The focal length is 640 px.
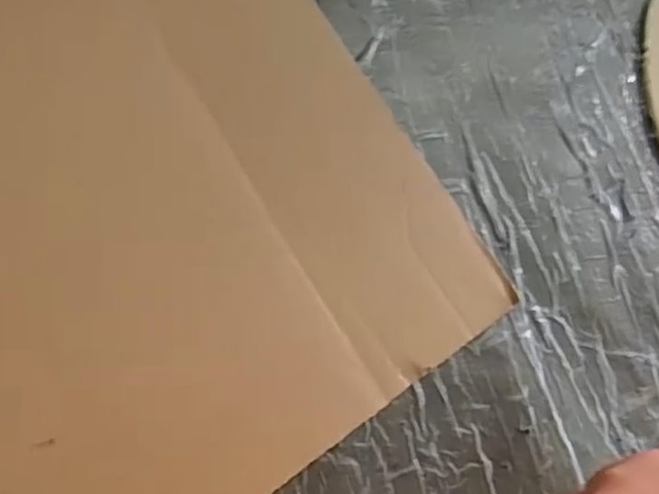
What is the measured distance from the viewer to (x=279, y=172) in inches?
13.76

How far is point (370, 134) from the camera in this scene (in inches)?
13.95

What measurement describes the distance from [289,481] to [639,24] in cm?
33.4

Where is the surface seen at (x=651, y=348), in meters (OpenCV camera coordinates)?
(0.182, 0.057, 0.357)

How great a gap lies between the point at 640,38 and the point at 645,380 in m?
0.202

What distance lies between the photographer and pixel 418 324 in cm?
34.9

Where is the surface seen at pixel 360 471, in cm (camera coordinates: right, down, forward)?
(1.7, 11.9, 33.8)

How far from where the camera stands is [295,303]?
0.349 m

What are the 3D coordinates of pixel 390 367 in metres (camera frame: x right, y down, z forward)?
(0.033, 0.065, 0.345)

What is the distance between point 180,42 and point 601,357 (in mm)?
292

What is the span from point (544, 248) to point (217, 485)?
222 mm

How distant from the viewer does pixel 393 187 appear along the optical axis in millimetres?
352

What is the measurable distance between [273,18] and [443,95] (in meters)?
0.107

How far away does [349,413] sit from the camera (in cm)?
34.0

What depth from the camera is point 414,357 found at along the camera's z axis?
0.346 meters

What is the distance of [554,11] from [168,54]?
0.231 m

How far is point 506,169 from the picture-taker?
1.204 ft

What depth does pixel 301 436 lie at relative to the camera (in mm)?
339

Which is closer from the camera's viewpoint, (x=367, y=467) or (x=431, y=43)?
(x=367, y=467)
